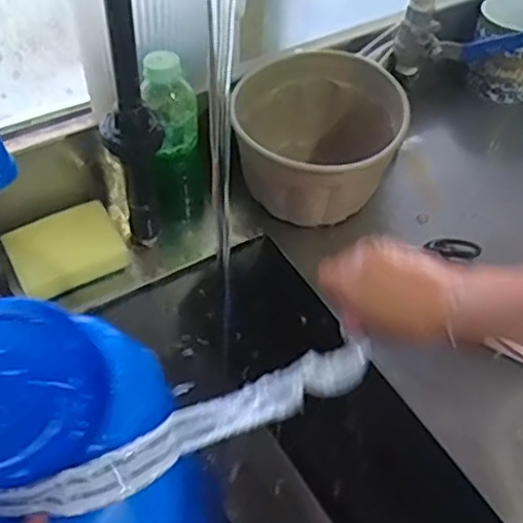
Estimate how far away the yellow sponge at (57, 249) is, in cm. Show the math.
Edges: (14, 272), (117, 228)
True size ≈ 10.4 cm
Size in pixels = sqrt((117 - 14)^2 + (272 - 228)^2) = 112 px
Focal length ≈ 670 px
Depth = focal length * true size / size in pixels = 670 * 10.4 / 112 = 62.2 cm
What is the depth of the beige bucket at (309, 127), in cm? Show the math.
Edges: (230, 119), (410, 119)
True size ≈ 18.2 cm
Size in pixels = 410 - 230 = 180 px
Depth = focal length * true size / size in pixels = 670 * 18.2 / 180 = 67.7 cm
